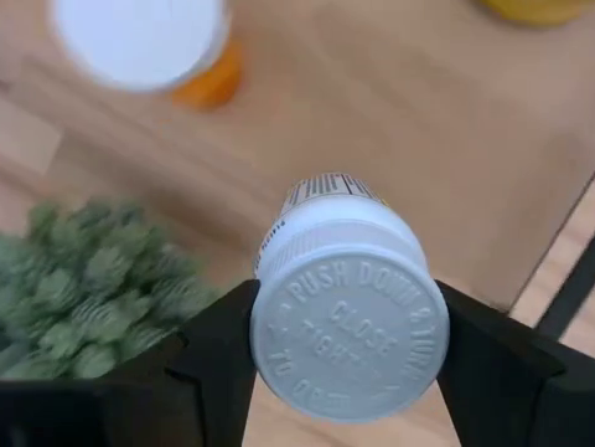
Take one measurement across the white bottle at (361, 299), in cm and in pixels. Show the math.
Actual size ≈ 3.9 cm
Endpoints: (260, 291), (446, 307)
Apparent size = √((446 - 260)² + (307 - 291)²) = 187 px
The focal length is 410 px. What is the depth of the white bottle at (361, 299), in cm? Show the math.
Depth = focal length · actual size / apparent size = 410 · 3.9 / 187 = 8.6 cm
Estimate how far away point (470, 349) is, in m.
0.08
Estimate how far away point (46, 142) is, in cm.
32.3
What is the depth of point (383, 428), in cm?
35.7
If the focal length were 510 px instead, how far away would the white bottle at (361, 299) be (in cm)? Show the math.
Depth = focal length · actual size / apparent size = 510 · 3.9 / 187 = 10.6 cm
